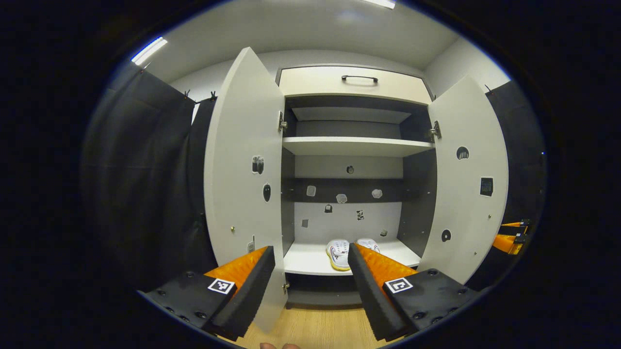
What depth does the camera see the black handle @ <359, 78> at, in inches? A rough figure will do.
15 in.
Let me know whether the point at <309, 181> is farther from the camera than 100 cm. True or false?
False.
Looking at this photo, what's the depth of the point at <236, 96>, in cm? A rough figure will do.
18 cm.
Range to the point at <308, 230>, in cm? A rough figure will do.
67 cm.
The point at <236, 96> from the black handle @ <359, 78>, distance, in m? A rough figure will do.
0.41 m.
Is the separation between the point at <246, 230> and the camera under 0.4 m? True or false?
True.
